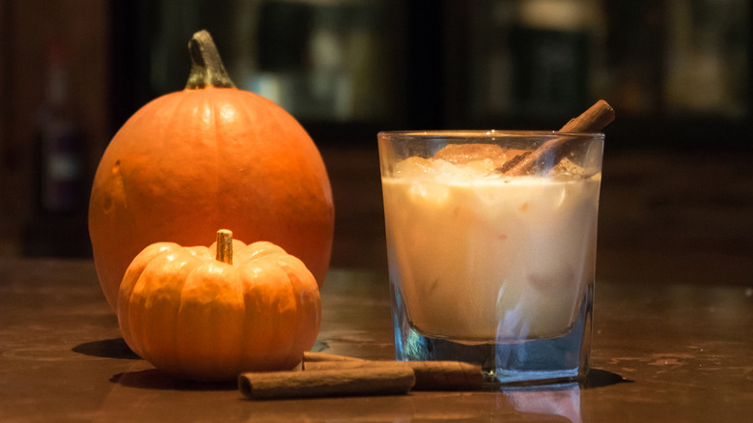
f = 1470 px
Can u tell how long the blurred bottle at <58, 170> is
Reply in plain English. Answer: 9.9 in, roughly.
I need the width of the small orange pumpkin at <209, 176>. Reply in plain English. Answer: Something like 4.3 in.
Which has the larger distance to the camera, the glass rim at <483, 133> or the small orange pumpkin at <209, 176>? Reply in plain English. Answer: That's the small orange pumpkin.
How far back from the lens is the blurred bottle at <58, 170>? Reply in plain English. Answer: Maybe 67.7 in.
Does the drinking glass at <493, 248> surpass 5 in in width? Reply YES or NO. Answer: NO.
